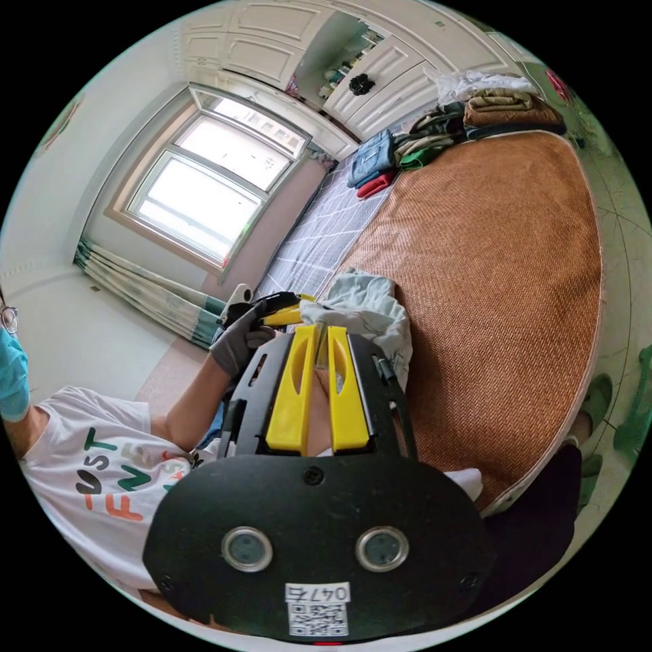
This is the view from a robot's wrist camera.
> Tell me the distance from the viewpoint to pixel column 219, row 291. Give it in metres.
1.78
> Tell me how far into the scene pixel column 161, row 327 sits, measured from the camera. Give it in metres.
1.48
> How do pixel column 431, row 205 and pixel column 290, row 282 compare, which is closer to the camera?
pixel column 431, row 205
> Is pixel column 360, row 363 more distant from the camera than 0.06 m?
yes
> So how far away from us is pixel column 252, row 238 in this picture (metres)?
1.72
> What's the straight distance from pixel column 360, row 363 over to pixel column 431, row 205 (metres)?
0.53
